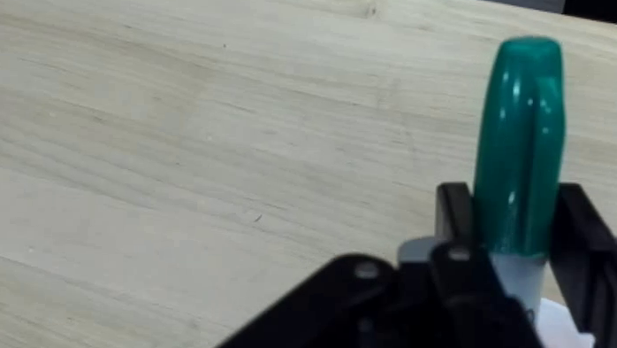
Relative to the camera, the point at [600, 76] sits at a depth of 12 in.
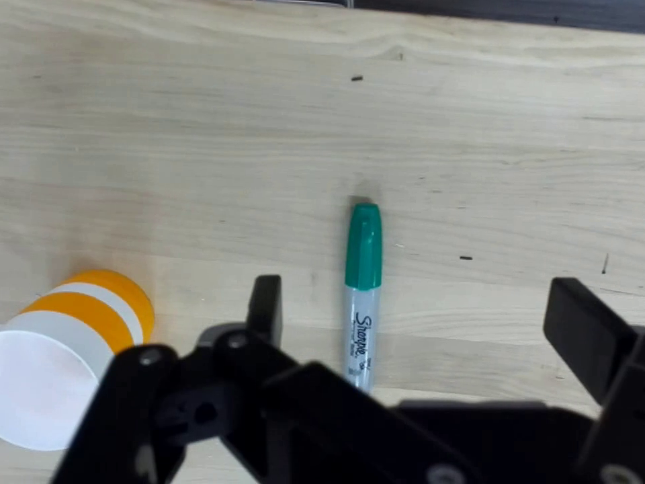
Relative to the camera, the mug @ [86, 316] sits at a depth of 10 in.
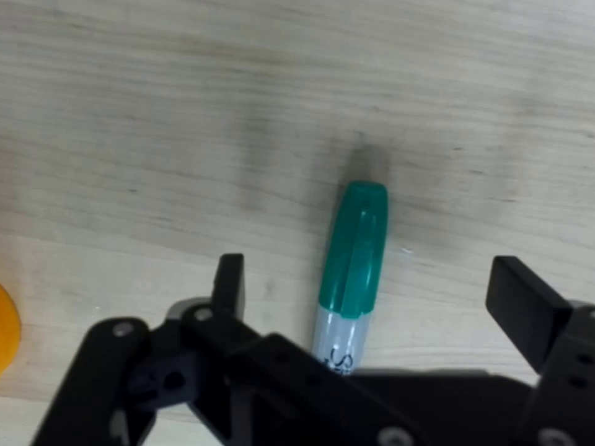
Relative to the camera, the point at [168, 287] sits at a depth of 7 in.
